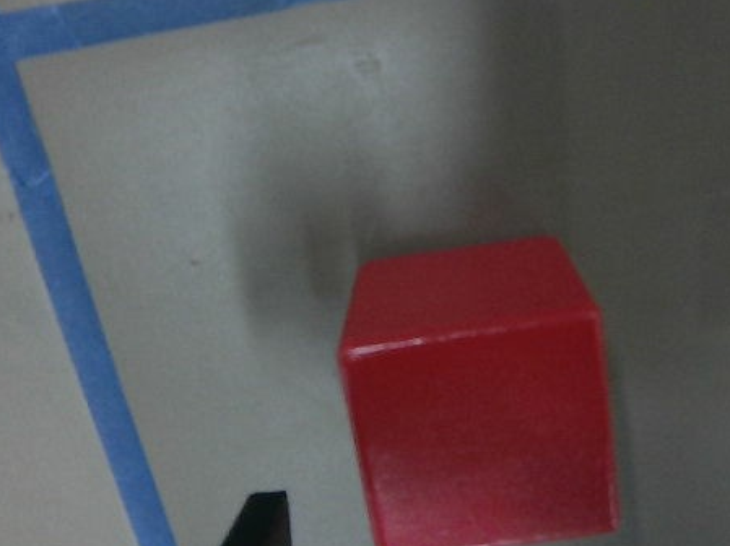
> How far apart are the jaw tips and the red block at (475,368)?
3.9 cm, roughly.
